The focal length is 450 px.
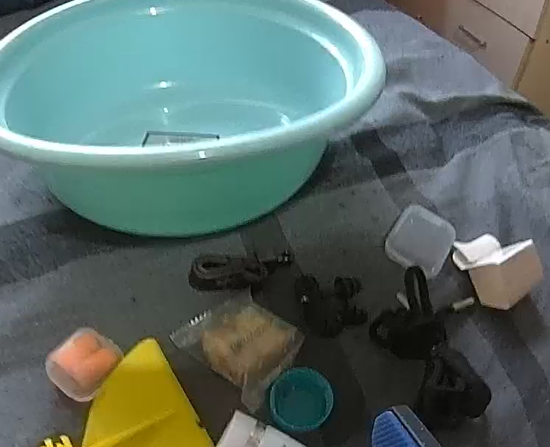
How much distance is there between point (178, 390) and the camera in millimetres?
197

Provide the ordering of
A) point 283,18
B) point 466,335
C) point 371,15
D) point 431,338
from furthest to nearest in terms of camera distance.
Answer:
point 371,15 > point 283,18 > point 466,335 > point 431,338

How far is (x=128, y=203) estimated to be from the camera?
22.8 cm

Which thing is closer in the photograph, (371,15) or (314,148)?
(314,148)

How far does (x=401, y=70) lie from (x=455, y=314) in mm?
287

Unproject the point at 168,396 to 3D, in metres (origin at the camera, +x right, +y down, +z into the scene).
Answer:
(-0.048, 0.079, 0.193)

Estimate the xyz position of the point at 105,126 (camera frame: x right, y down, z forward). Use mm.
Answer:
(-137, -84, 353)

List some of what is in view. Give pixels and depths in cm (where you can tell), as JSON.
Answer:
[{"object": "teal bottle cap", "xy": [301, 400], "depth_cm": 20.8}, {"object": "clear packet", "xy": [241, 350]}]

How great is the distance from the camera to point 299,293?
0.251 metres

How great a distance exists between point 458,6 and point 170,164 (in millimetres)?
1239

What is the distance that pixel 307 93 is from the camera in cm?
35.1

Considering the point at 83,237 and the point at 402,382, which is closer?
the point at 402,382

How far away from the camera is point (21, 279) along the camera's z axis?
0.789 ft

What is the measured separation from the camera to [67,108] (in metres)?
0.329

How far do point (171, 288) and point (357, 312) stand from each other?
105 millimetres

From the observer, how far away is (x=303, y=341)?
0.230 metres

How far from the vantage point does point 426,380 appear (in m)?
0.204

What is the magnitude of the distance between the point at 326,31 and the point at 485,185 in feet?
0.548
